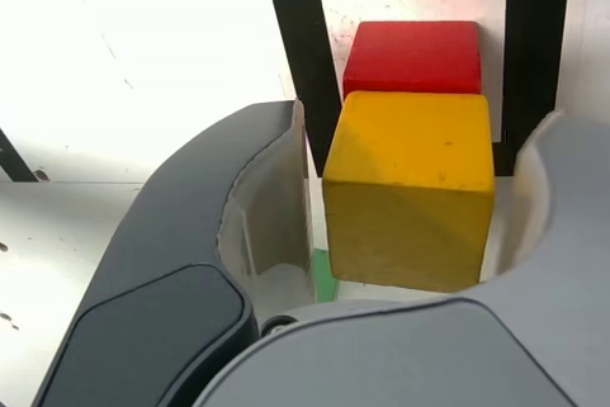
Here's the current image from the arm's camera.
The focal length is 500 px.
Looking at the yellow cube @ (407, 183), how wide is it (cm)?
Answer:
3.9 cm
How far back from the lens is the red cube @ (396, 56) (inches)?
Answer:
6.1 in
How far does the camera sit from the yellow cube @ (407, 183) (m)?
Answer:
0.114 m
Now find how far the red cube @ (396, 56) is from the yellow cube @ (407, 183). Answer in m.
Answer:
0.056 m
